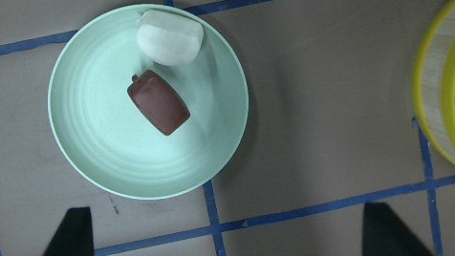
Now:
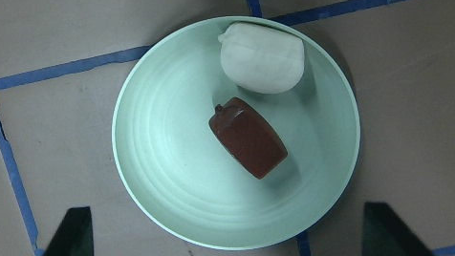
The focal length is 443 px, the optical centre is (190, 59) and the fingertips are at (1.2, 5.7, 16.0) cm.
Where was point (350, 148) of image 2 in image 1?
[241, 112]
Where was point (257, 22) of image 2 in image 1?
[166, 10]
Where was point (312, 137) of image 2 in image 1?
[213, 104]
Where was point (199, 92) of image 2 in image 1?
[122, 67]
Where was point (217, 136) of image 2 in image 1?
[134, 101]
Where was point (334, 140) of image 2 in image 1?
[229, 107]
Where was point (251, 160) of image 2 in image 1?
[161, 120]
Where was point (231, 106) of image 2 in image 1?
[145, 76]
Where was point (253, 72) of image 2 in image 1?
[161, 47]
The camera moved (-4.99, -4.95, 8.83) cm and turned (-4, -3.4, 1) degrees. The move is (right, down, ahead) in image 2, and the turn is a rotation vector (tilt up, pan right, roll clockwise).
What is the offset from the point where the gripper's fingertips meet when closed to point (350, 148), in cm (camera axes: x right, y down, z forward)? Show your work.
Match in image 1: (241, 112)
Lens distortion: small
Without the rotation = (241, 112) rotated by (4, 3.4, -1) degrees = (268, 80)
Parallax in x = 268 − 350 = -82 px
Pixels from centre = 268 − 190 = 78 px
Depth = (focal length × move right − pixels from centre × move ahead) ÷ parallax = (443 × (-4.99) − 78 × 8.83) ÷ (-82) = (-2210.57 − 688.74) ÷ (-82) = -2899.31 ÷ (-82) = 35.4 cm
Right of the camera = (x − centre x) × depth ÷ focal length = (350 − 190) × 35.4 ÷ 443 = 12.8 cm
Down from the camera = (y − centre y) × depth ÷ focal length = (148 − 59) × 35.4 ÷ 443 = 7.1 cm
From the fingertips = (right, down, depth) − fingertips = (12.8, 7.1, 35.4) − (1.2, 5.7, 16.0) = (11.6, 1.4, 19.4) cm
Would the fingertips close on that exact spot? no
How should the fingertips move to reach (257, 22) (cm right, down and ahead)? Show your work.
Match in image 1: (166, 10)
Lens distortion: small
Without the rotation = (166, 10) rotated by (4, 3.4, -1) degrees = (191, -21)
Parallax in x = 191 − 257 = -66 px
Pixels from centre = 191 − 190 = 1 px
Depth = (focal length × move right − pixels from centre × move ahead) ÷ parallax = (443 × (-4.99) − 1 × 8.83) ÷ (-66) = (-2210.57 − 8.83) ÷ (-66) = -2219.4 ÷ (-66) = 33.6 cm
Right of the camera = (x − centre x) × depth ÷ focal length = (257 − 190) × 33.6 ÷ 443 = 5.1 cm
Down from the camera = (y − centre y) × depth ÷ focal length = (22 − 59) × 33.6 ÷ 443 = -2.8 cm
From the fingertips = (right, down, depth) − fingertips = (5.1, -2.8, 33.6) − (1.2, 5.7, 16.0) = (3.9, -8.5, 17.6) cm
Would the fingertips close on that exact spot? no
